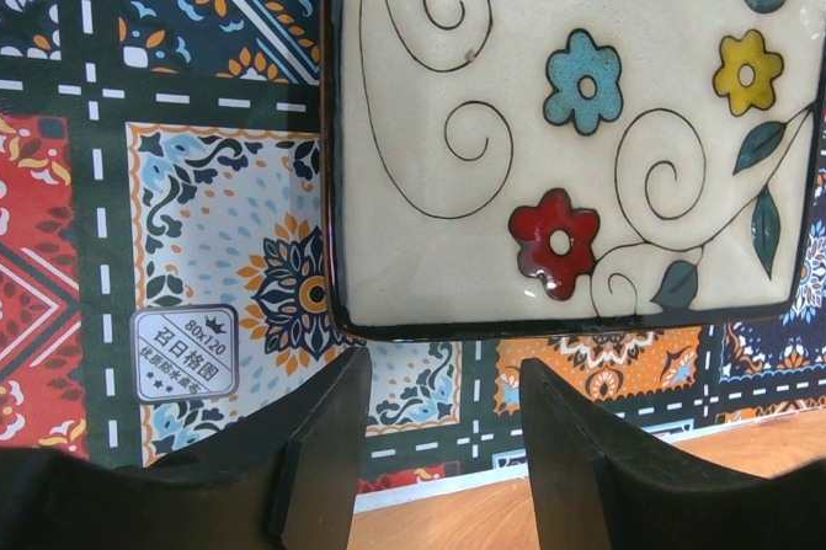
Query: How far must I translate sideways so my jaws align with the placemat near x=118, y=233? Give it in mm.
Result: left 93 mm
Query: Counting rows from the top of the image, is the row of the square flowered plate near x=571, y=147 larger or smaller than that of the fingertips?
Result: smaller
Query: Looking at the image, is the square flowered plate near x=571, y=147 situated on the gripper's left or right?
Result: right
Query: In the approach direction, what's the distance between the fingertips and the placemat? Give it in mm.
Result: 28 mm
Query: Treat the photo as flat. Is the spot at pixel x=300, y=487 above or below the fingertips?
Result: below
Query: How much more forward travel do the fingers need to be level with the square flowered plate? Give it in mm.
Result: 86 mm
